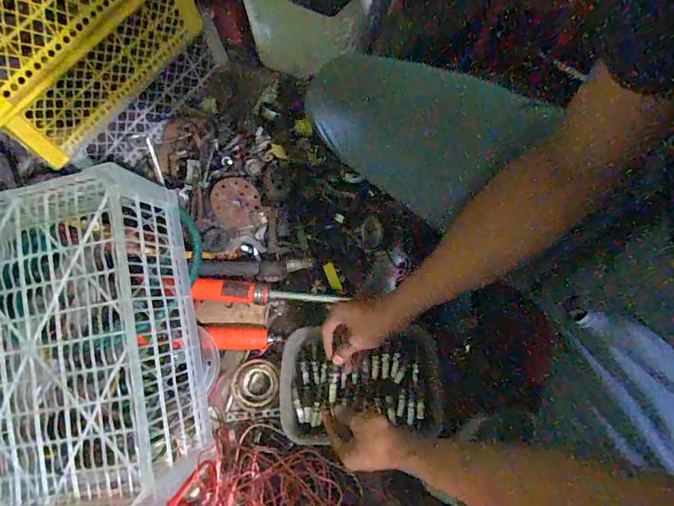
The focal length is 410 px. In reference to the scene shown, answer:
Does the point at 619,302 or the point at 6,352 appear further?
the point at 6,352

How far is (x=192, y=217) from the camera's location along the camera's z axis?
71.4cm

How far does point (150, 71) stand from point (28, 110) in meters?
0.254

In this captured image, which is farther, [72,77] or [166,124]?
[166,124]

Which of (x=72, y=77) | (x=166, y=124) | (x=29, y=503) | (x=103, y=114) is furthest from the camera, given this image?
(x=166, y=124)

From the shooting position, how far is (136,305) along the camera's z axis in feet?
1.709

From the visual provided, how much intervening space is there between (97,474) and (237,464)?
7.64 inches

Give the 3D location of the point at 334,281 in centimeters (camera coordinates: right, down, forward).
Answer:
(-0.5, 4.9, 71.9)

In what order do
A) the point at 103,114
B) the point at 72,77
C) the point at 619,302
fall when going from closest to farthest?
the point at 619,302 < the point at 72,77 < the point at 103,114

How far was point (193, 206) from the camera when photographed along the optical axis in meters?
0.717

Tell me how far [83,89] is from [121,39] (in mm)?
111

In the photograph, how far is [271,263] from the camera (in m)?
0.753

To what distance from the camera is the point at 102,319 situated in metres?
0.508

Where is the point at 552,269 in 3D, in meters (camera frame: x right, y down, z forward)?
(0.237, 0.018, 0.452)

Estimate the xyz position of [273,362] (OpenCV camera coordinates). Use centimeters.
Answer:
(-10.9, 18.7, 70.4)

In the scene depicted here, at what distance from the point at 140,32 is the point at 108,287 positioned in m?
0.502

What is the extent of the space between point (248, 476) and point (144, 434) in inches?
7.17

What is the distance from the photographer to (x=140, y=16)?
0.728 metres

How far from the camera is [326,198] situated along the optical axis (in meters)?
0.756

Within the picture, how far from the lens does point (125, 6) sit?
0.700 m

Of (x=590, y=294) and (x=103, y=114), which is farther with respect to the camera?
(x=103, y=114)

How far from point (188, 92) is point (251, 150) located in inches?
10.51

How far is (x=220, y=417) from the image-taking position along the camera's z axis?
2.255 feet
